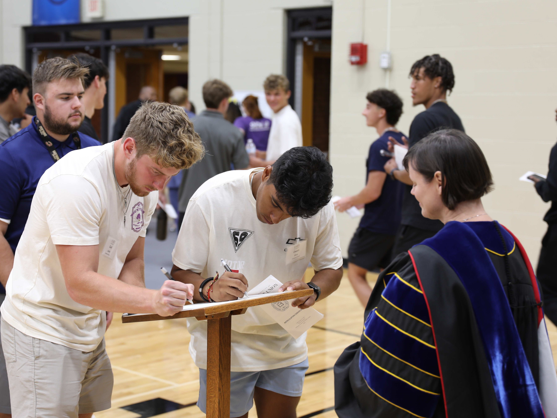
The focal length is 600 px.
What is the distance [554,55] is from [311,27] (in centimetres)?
273

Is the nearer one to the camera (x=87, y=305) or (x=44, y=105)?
(x=87, y=305)

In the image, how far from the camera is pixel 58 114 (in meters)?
2.14

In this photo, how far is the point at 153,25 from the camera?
809 centimetres

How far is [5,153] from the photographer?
79.6 inches

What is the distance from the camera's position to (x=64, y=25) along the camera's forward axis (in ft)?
28.6

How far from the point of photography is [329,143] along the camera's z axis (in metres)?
6.86

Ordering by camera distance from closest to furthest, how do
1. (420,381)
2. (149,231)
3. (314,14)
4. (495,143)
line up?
(420,381)
(495,143)
(314,14)
(149,231)

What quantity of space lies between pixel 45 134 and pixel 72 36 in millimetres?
7432

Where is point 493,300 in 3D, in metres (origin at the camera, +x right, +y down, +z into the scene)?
(0.50, 0.21, 1.39)

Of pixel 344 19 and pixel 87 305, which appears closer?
pixel 87 305

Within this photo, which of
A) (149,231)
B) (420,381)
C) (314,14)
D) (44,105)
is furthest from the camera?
(149,231)

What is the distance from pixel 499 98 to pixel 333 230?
3.94 meters

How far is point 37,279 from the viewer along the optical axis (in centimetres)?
171

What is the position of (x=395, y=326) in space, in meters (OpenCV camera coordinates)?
(0.28, 0.28, 1.42)

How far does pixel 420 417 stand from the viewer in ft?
4.65

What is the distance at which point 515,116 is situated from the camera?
534cm

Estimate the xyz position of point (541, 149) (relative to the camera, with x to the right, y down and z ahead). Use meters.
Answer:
(2.28, -0.51, 5.22)

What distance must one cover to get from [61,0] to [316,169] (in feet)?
26.5

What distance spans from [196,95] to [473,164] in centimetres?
641

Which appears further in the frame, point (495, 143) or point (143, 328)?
point (495, 143)

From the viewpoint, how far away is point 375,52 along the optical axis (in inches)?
238

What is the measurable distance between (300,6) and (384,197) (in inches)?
141
